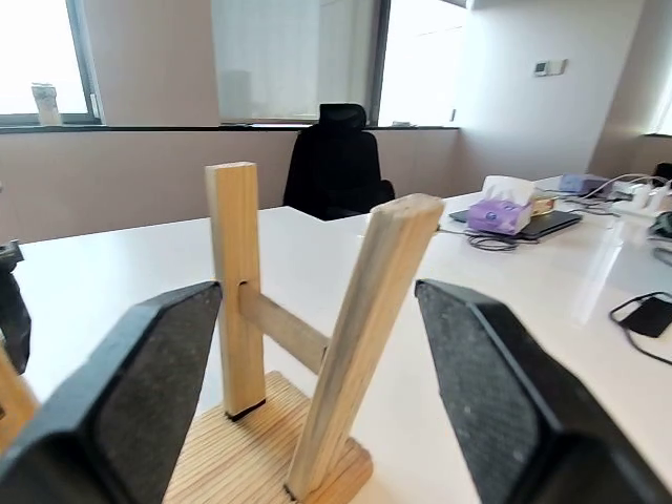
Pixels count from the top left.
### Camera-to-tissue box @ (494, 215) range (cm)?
75.6

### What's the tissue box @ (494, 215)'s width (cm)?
7.6

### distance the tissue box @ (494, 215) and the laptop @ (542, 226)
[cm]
14.9

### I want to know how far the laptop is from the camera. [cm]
79.7

